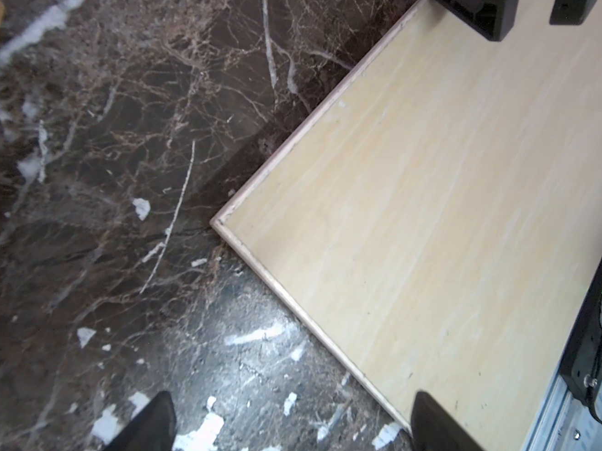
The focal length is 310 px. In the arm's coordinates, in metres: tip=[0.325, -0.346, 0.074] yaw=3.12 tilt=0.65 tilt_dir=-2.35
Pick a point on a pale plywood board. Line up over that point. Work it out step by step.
Pale plywood board: at (422, 223)
Going straight down, the gripper lands at: (232, 340)
Offset right in the image ≈ 0.123 m
Offset up in the image ≈ 0.055 m
Image right, in the arm's axes = (cos(yaw), sin(yaw)) = (cos(3.12), sin(3.12)) = (-1.000, 0.022)
Image up, in the arm's axes = (-sin(yaw), cos(yaw)) = (-0.022, -1.000)
Move = offset right × image right + offset up × image up = 0.123 × (-1.000, 0.022) + 0.055 × (-0.022, -1.000) = (-0.124, -0.052) m
Goal = tip + move = (0.325, -0.346) + (-0.124, -0.052) = (0.201, -0.398) m
Length of the move = √((-0.124)² + (-0.052)²) = 0.134 m
Lined up before the move (within 0.02 m)? 0.134 ≥ 0.02, so no
